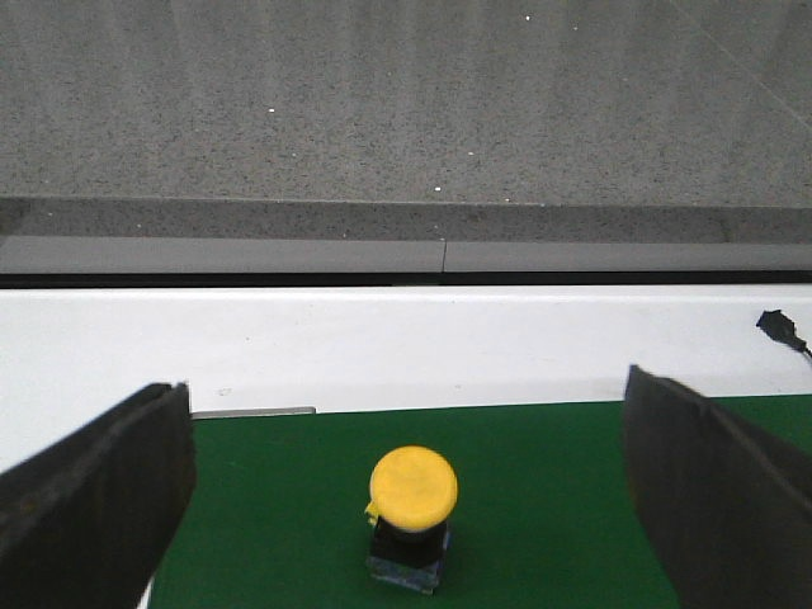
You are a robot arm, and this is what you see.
[request] Hey, how wide's the yellow button at (412, 482) (centimetres)? Number only.
[reply] 3.6
[request] how far away is the yellow button at (412, 482) from the camera in this shot
In centimetres, please. Number only.
[reply] 25.7
